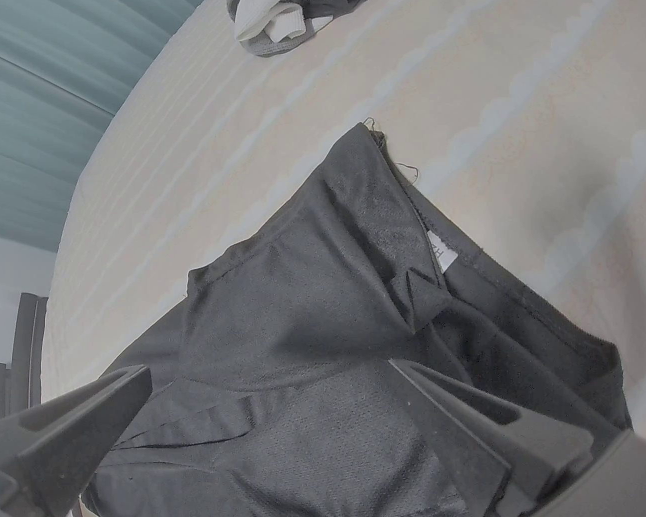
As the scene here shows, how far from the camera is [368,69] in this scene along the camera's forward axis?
183 mm

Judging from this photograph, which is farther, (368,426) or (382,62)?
(382,62)

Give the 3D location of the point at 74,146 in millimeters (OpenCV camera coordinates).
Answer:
(-1585, -729, 1086)

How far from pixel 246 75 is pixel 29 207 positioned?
2382 mm

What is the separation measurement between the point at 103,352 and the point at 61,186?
6.373 ft

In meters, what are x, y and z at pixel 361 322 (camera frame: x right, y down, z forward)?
(0.020, 0.033, 0.136)

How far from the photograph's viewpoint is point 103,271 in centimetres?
36.8

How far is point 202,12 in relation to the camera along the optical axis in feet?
1.87

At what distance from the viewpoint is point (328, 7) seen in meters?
0.20

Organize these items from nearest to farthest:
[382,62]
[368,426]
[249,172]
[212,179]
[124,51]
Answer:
[368,426]
[382,62]
[249,172]
[212,179]
[124,51]

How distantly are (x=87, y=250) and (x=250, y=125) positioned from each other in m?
0.58

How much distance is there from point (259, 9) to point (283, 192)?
20.7cm

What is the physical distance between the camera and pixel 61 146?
1.03 m

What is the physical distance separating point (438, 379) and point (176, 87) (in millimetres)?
626

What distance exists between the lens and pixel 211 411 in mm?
175

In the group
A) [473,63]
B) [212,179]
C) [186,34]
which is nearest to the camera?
[473,63]

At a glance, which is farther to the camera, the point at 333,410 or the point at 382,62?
the point at 382,62

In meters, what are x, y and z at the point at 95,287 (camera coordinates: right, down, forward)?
(-0.436, 0.066, 0.380)

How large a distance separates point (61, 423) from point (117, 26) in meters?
1.70

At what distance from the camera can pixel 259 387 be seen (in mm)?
153

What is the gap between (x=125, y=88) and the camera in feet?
3.33

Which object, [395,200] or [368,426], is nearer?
[368,426]

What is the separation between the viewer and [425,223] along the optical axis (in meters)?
0.14
